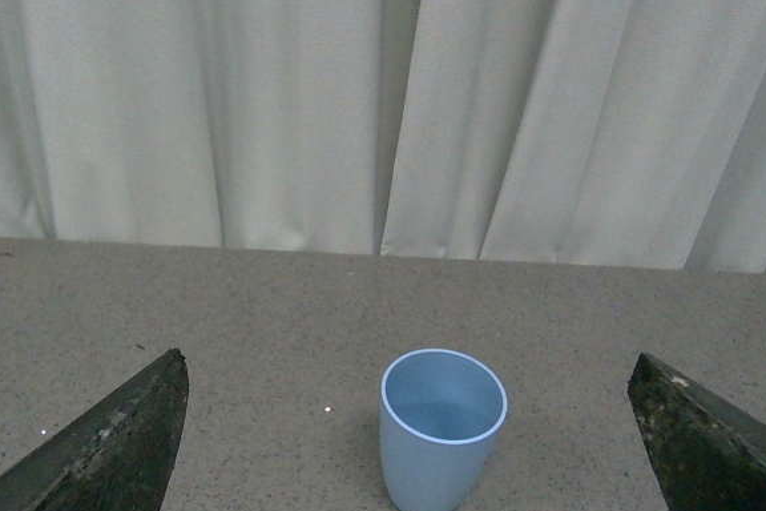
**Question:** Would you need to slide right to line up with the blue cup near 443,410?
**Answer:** yep

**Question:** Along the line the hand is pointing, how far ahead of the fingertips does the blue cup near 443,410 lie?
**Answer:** about 207 millimetres

